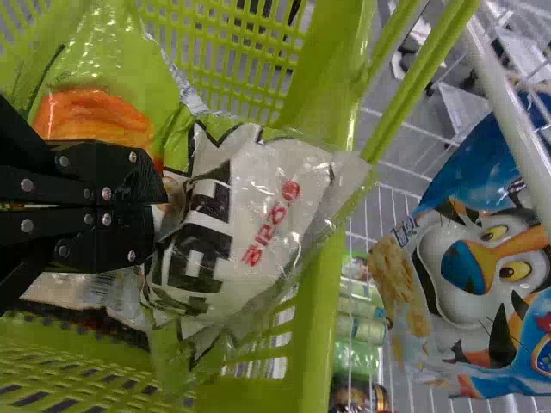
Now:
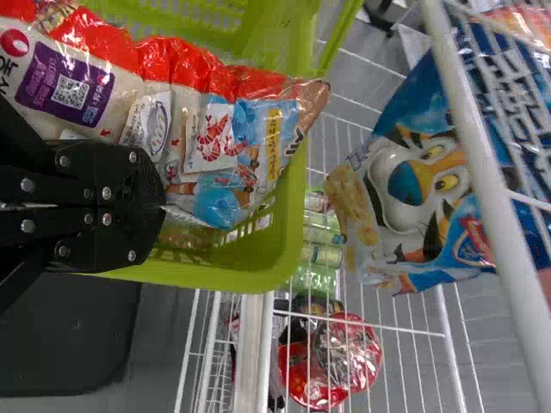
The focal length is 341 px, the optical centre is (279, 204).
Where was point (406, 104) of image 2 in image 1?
[460, 176]
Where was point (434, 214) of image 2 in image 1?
[502, 308]
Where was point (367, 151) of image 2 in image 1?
[415, 225]
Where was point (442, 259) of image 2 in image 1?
[516, 367]
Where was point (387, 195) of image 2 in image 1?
[441, 279]
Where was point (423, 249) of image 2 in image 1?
[489, 349]
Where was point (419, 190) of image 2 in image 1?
[481, 277]
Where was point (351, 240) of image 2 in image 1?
[398, 328]
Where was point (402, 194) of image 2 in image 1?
[459, 280]
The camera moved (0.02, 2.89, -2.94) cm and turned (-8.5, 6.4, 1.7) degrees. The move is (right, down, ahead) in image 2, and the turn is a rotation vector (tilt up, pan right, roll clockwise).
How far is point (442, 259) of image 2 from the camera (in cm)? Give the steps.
Same point in image 1: (516, 367)
Lens distortion: small
With the camera's turn undone = (516, 367) rotated by (8.5, -6.4, -1.7) degrees = (456, 295)
Shift in y = 295 - 259 = 36 px
Pixels from centre = 295 - 204 = 91 px
Depth = (focal length * move down - pixels from centre * move ahead) / shift = (341 * 2.89 - 91 * (-2.94)) / 36 = (985.49 - (-267.54)) / 36 = 1253.03 / 36 = 34.8 cm
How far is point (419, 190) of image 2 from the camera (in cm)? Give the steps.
Same point in image 1: (481, 277)
Lens distortion: small
With the camera's turn undone = (481, 277) rotated by (8.5, -6.4, -1.7) degrees = (431, 218)
Shift in y = 218 - 190 = 28 px
Pixels from centre = 218 - 204 = 14 px
Depth = (focal length * move down - pixels from centre * move ahead) / shift = (341 * 2.89 - 14 * (-2.94)) / 28 = (985.49 - (-41.16)) / 28 = 1026.65 / 28 = 36.7 cm
